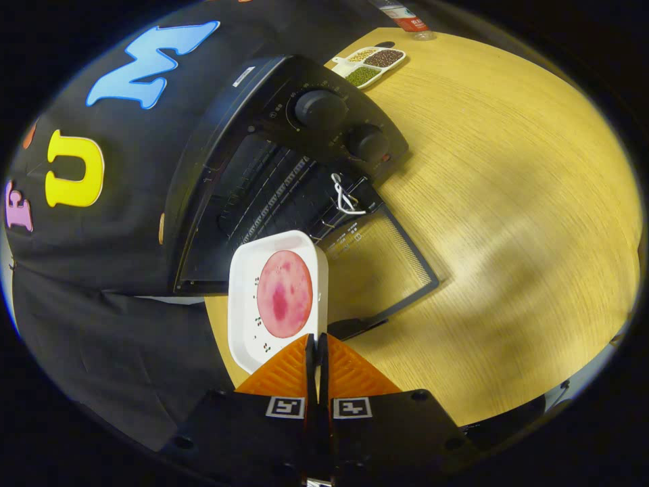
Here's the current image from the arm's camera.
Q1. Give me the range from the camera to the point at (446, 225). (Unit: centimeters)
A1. about 18.7 centimetres

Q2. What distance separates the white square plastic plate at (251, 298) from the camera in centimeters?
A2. about 21.7 centimetres

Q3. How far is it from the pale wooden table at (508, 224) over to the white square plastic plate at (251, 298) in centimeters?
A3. about 26.8 centimetres

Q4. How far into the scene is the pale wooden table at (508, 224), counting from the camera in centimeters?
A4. about 14.0 centimetres

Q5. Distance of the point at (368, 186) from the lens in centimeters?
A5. about 20.8 centimetres

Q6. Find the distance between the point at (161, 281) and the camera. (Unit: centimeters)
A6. about 77.2 centimetres

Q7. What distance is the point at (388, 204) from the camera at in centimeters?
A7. about 23.9 centimetres

